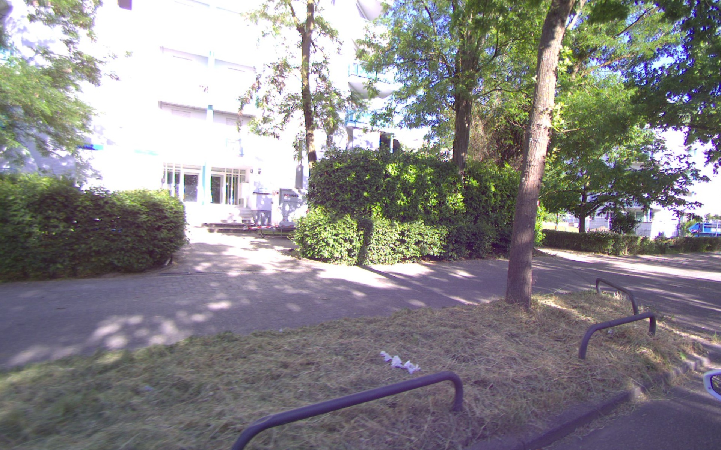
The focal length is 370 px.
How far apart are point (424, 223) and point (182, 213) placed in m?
6.15

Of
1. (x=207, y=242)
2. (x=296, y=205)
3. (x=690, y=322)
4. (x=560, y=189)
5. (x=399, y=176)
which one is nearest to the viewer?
(x=690, y=322)

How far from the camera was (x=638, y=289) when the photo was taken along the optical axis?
794 centimetres

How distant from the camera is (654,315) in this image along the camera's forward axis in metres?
5.96

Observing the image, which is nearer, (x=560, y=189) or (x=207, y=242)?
(x=207, y=242)

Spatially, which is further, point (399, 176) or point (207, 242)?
point (207, 242)

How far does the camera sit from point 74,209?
20.0 feet

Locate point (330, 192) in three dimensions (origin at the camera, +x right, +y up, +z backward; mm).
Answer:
(-899, 950, -10251)

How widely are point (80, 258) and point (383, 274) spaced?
557 cm

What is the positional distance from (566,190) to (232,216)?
1989cm

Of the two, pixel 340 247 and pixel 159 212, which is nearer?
pixel 159 212

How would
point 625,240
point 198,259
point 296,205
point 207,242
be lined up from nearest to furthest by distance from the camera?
point 198,259, point 207,242, point 296,205, point 625,240

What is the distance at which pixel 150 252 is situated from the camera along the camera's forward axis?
7.32 metres

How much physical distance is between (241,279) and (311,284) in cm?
132

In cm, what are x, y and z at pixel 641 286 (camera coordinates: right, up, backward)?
(632, -128, -839)

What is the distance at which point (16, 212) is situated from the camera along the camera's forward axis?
224 inches

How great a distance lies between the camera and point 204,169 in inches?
783

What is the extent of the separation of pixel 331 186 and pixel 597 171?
1748 cm

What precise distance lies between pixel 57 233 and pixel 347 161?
652 centimetres

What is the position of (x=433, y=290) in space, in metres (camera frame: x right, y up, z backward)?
(1.31, -1.11, -6.84)

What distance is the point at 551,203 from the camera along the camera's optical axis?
25.7 meters

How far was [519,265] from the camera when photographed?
4.99 meters

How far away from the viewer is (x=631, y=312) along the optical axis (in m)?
5.26
